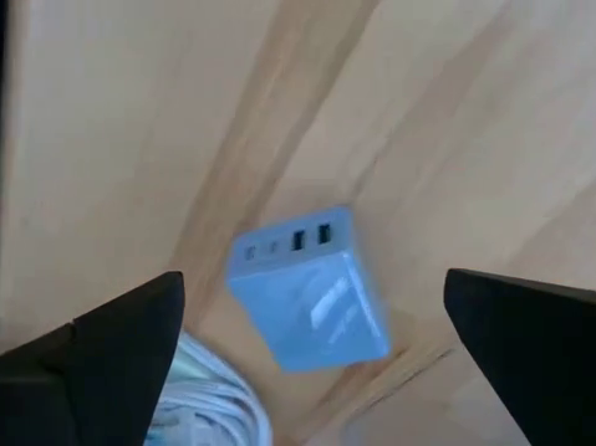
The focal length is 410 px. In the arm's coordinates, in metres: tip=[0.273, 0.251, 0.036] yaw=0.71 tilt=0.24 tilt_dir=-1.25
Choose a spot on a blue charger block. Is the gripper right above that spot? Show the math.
Blue charger block: pixel (299, 280)
Going straight down, the gripper lands at: (323, 201)
Error right in the image: about -0.007 m
Error up in the image: about -0.015 m
Image right, in the arm's axes = (cos(yaw), sin(yaw)) = (cos(0.71), sin(0.71)) = (0.758, 0.652)
Image up, in the arm's axes = (-sin(yaw), cos(yaw)) = (-0.652, 0.758)
Move = error right * image right + error up * image up = -0.007 * (0.758, 0.652) + (-0.015) * (-0.652, 0.758) = (0.004, -0.016) m
Goal = tip + move = (0.273, 0.251) + (0.004, -0.016) = (0.277, 0.235) m
Distance to move = sqrt(0.004^2 + (-0.016)^2) = 0.016 m
Lined up (within 0.02 m)? 0.016 < 0.02, so yes
